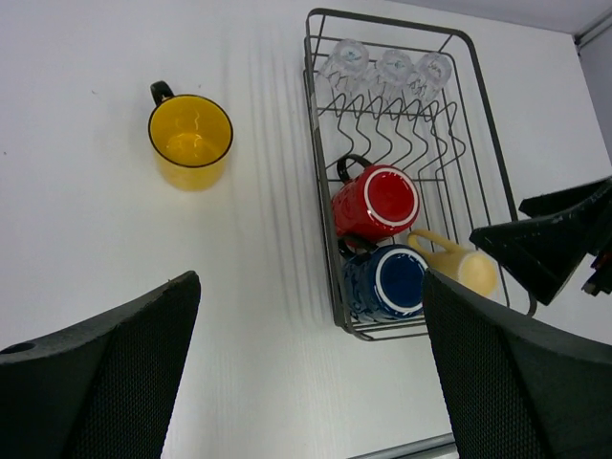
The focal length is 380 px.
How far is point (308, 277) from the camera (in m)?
0.488
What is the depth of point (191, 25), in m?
0.527
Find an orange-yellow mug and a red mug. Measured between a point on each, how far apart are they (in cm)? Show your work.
Orange-yellow mug: pixel (189, 128), depth ≈ 46.4 cm
Red mug: pixel (375, 206), depth ≈ 41.7 cm
Offset in the image plane ≈ 24.3 cm
Depth offset = 46.4 - 41.7 = 4.7 cm
Total distance = √(offset in the image plane² + depth offset²) = √(24.3² + 4.7²) = 24.8 cm
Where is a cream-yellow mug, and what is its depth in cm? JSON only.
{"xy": [469, 267], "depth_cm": 41.5}
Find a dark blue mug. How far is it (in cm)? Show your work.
Position in the image: (383, 277)
Edge pixels: (379, 321), (383, 247)
Apparent span = √((383 - 379)² + (321 - 247)²) = 74 px
Physical span ≈ 8.5 cm
Depth = focal length · physical span / apparent span = 380 · 8.5 / 74 = 43.6 cm
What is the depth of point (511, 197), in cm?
48.7
